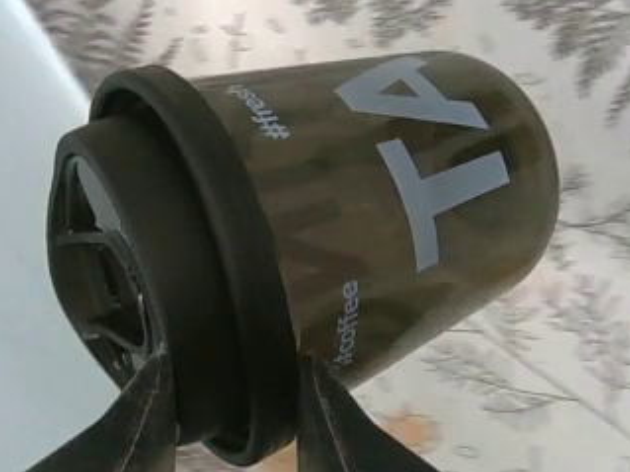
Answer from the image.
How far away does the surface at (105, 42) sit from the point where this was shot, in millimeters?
330 millimeters
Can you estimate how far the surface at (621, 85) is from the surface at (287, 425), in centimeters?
17.5 centimeters
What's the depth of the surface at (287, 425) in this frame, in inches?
5.5 inches
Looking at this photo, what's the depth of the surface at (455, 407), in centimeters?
29.6 centimeters
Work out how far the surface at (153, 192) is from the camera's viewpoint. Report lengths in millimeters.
133 millimeters
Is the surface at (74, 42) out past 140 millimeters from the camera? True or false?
true
